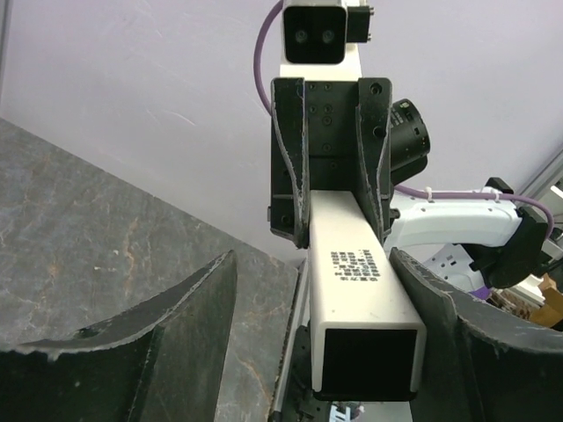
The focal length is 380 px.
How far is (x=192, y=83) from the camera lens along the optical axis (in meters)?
0.735

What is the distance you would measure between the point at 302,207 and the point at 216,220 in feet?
2.261

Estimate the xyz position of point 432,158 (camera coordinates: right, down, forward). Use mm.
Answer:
(300, -104, 726)

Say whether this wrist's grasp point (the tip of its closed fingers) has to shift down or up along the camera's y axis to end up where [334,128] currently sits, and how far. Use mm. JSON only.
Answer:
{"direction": "up", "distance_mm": 74}

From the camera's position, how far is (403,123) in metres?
0.317

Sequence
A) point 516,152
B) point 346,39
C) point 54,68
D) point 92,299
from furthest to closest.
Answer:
1. point 54,68
2. point 516,152
3. point 92,299
4. point 346,39

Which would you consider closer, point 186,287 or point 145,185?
point 186,287

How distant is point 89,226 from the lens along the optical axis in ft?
2.203

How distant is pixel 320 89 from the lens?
25.2 centimetres

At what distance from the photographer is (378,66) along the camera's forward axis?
0.664 m

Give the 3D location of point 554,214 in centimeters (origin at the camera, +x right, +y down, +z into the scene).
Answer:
(63.3, 0.9, 81.6)

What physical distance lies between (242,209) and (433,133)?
16.80 inches

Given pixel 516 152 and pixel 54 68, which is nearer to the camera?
pixel 516 152

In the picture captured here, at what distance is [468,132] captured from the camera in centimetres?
68.9

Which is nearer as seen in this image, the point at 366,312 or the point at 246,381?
the point at 366,312

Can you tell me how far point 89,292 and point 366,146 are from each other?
0.509 meters

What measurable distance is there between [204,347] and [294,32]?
0.220 metres

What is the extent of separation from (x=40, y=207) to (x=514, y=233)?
2.338ft

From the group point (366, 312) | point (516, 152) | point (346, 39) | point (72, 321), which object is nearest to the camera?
point (366, 312)

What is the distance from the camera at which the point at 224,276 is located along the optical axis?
5.03 inches

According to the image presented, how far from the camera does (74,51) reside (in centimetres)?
74.7

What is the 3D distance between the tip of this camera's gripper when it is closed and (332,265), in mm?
20

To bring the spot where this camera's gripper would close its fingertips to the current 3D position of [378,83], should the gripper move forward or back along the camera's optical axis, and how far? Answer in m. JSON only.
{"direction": "forward", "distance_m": 0.084}

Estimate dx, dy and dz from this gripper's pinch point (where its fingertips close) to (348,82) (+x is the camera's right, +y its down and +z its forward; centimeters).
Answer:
(3.3, -10.6, 10.1)

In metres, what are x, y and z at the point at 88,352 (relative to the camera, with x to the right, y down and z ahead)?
(-0.026, 0.020, 0.054)

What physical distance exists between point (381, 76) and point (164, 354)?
0.684 meters

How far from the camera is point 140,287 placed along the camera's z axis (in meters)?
0.621
